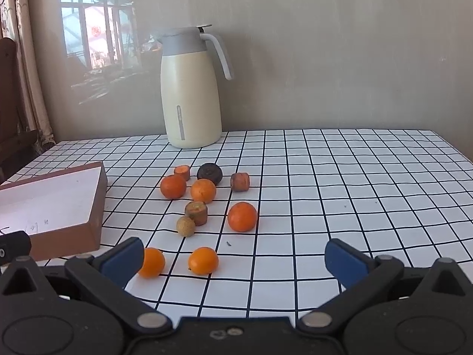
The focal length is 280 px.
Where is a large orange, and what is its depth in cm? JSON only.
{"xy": [241, 214], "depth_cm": 34.8}
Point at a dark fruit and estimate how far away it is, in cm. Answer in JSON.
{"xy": [207, 170], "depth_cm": 46.5}
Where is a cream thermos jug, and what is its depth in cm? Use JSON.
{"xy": [189, 84], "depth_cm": 56.3}
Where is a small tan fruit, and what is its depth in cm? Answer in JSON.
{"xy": [185, 226], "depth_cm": 34.8}
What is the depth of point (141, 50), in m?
0.669
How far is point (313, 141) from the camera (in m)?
0.613
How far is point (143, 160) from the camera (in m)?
0.595
